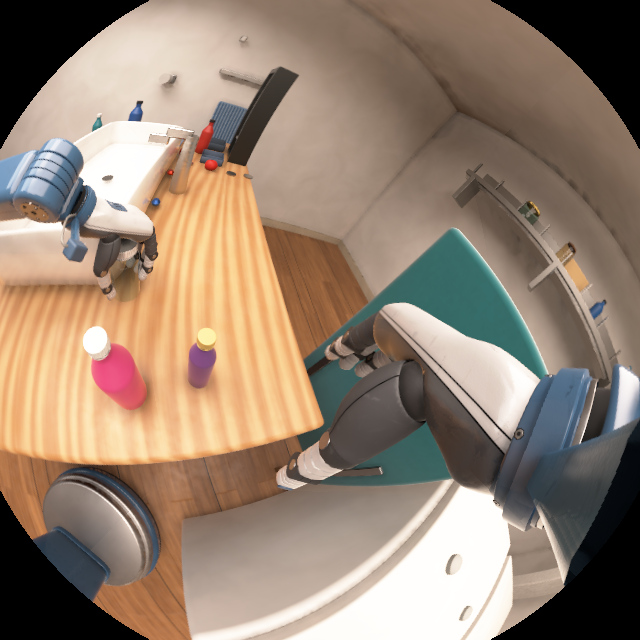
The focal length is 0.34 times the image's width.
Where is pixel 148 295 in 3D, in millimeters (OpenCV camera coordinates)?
(-383, -55, 381)

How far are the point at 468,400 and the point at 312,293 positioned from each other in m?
2.146

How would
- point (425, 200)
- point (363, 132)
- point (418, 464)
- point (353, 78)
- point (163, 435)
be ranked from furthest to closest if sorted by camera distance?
1. point (425, 200)
2. point (363, 132)
3. point (353, 78)
4. point (418, 464)
5. point (163, 435)

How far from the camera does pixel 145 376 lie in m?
0.302

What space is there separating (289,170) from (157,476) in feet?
8.909

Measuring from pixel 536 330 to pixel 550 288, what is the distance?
386 mm

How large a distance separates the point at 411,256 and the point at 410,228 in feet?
1.124

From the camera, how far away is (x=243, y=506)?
82.0 centimetres

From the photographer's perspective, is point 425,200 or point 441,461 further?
point 425,200

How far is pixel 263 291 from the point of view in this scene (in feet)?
1.914

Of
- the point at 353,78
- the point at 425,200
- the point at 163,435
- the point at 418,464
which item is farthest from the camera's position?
the point at 425,200

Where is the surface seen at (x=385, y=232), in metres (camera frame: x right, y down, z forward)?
(0.819, -1.094, 2.500)

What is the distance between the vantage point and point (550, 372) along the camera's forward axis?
105.9 cm

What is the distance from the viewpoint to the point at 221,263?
1.812 feet

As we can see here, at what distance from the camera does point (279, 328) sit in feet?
1.787

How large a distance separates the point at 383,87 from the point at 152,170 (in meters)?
2.309

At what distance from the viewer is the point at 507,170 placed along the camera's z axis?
1.209m

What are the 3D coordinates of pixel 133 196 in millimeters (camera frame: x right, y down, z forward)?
(-418, -277, 305)

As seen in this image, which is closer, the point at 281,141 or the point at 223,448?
the point at 223,448

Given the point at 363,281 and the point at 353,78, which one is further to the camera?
the point at 363,281

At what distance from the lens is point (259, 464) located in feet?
3.453

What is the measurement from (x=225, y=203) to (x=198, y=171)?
32.4 centimetres

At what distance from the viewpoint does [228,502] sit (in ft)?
2.688
